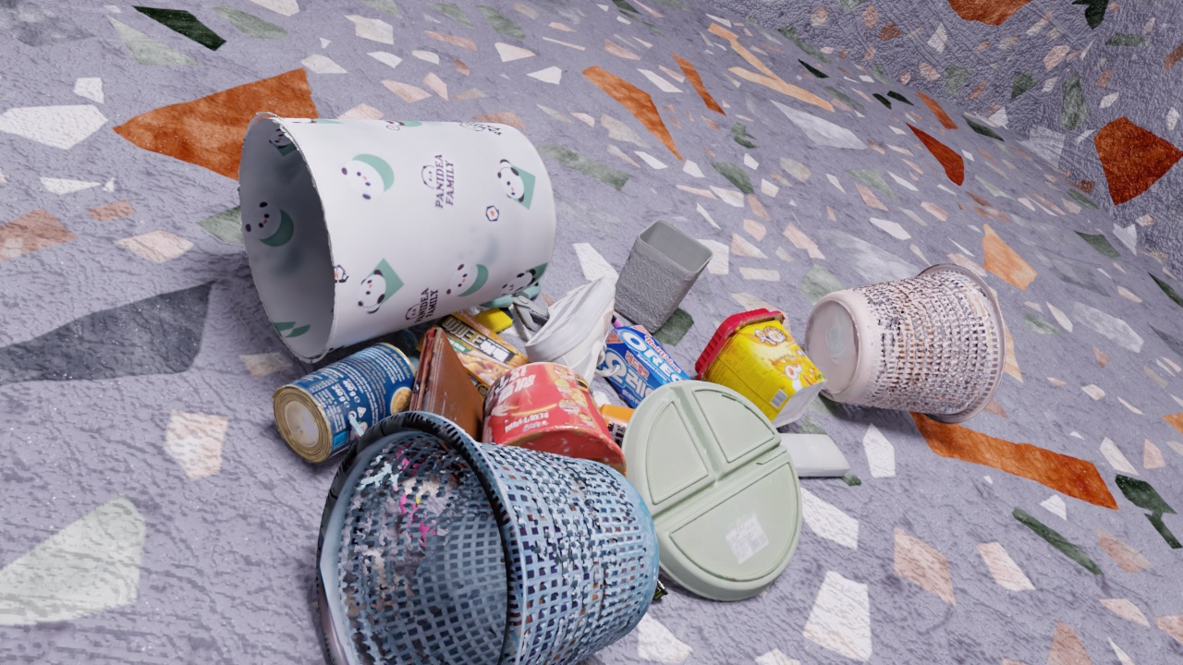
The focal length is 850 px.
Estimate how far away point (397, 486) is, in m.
0.729
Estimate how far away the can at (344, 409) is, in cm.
76.9
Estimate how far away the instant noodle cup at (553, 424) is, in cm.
79.0
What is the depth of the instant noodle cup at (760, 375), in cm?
105.0
